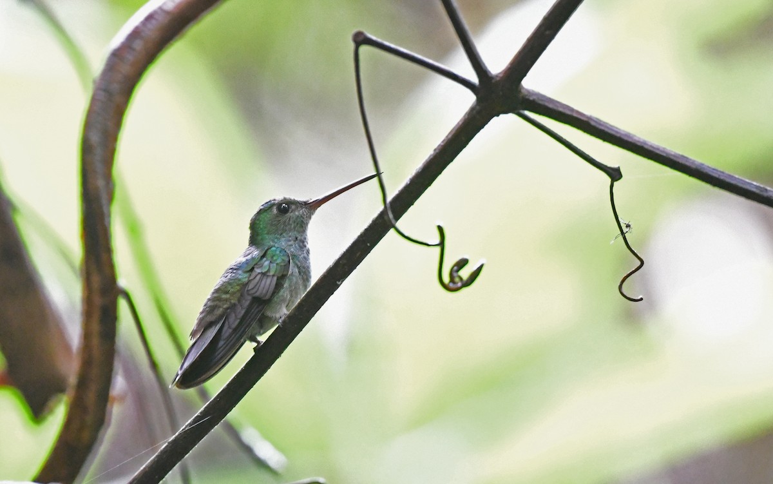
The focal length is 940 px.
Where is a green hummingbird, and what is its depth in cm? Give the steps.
Position in the image: (255, 287)
Edge pixels: (184, 387), (374, 174)
Apparent span = √((374 − 184)² + (387 − 174)²) = 285 px
Physical span ≈ 8.1 cm
Depth = focal length × physical span ÷ apparent span = 940 × 8.1 ÷ 285 = 26.7 cm
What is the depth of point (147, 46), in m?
0.263
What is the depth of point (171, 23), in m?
0.263
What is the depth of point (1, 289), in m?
0.350
